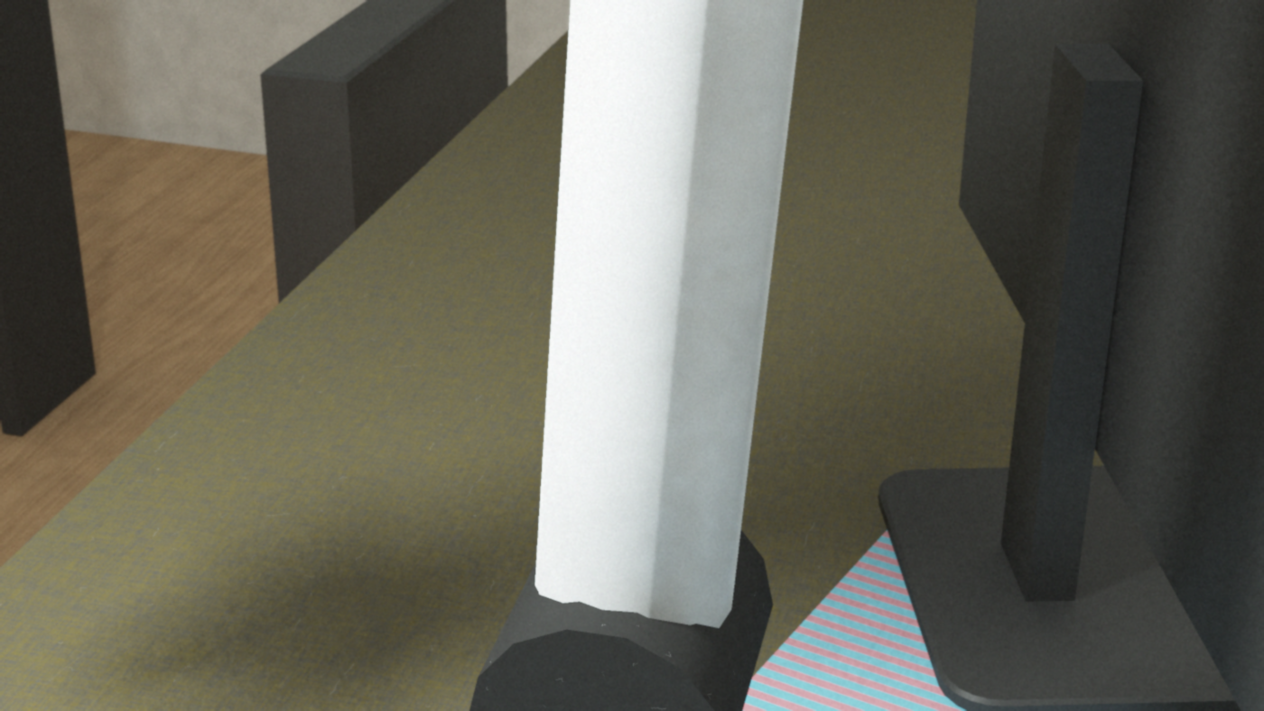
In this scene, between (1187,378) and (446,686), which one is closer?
(1187,378)

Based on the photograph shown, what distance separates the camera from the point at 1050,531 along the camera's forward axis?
3.063ft

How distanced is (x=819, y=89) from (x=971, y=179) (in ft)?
1.847

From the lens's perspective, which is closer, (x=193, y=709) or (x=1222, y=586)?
(x=1222, y=586)

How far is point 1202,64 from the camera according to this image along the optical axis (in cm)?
76.4

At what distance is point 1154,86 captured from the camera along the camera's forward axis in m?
0.823

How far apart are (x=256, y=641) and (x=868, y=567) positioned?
1.032 feet

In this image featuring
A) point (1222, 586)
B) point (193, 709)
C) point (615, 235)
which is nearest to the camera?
point (615, 235)

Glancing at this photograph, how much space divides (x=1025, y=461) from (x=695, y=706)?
0.364 meters

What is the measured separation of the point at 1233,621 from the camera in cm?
73.9

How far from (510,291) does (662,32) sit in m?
0.767

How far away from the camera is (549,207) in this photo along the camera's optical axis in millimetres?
1453

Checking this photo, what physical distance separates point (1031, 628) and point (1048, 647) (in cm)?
1.7

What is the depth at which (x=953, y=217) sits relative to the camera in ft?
4.729

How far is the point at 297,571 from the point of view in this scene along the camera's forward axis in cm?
99.0

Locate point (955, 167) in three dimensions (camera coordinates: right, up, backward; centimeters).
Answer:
(26.1, 15.2, -154.0)

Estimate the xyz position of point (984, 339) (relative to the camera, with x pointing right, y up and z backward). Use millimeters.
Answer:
(231, 10, -1249)

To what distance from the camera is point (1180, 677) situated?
89.5 centimetres

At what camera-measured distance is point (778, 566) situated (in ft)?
3.278

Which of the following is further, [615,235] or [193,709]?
[193,709]

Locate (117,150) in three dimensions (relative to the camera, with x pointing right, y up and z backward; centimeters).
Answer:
(-112.3, 44.9, -416.7)

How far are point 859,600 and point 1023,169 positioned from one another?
10.20 inches

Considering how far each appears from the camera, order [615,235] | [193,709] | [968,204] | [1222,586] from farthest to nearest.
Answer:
1. [968,204]
2. [193,709]
3. [1222,586]
4. [615,235]
